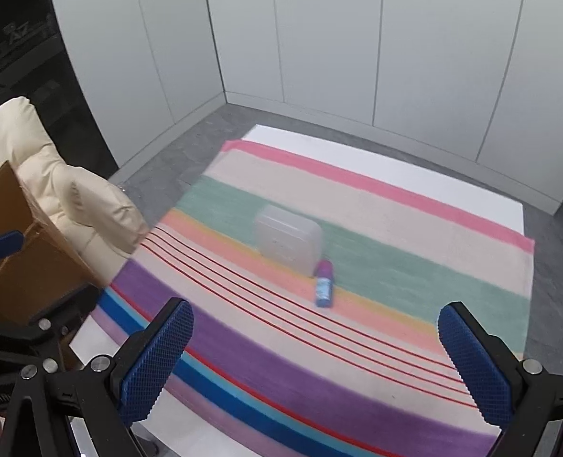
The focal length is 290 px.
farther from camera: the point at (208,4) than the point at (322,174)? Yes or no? Yes
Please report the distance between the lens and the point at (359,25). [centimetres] About 86.5 cm
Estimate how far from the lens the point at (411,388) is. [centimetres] About 26.1 cm
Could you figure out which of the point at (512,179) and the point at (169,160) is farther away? The point at (169,160)
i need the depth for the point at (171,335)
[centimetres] About 9.6 cm
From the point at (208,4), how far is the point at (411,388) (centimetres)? About 165.5 cm
